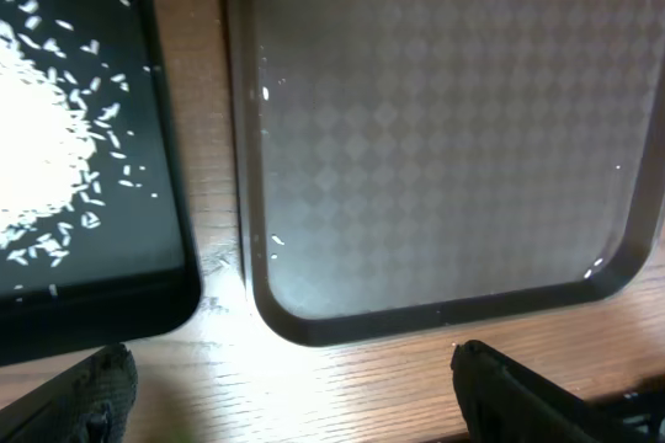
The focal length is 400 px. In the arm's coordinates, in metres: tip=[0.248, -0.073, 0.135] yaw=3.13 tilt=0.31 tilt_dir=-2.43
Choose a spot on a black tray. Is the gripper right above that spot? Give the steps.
Black tray: at (458, 124)
Going straight down, the gripper lands at: (231, 218)
Error right in the image ≈ 0.139 m
Error up in the image ≈ 0.054 m
Image right, in the arm's axes = (cos(yaw), sin(yaw)) = (cos(3.13), sin(3.13)) = (-1.000, 0.012)
Image up, in the arm's axes = (-sin(yaw), cos(yaw)) = (-0.012, -1.000)
Move = error right × image right + error up × image up = 0.139 × (-1.000, 0.012) + 0.054 × (-0.012, -1.000) = (-0.140, -0.052) m
Target = tip + move = (0.248, -0.073) + (-0.140, -0.052) = (0.108, -0.125) m
Distance to move = √((-0.140)² + (-0.052)²) = 0.149 m
Lined up (within 0.02 m)? 0.149 ≥ 0.02, so no
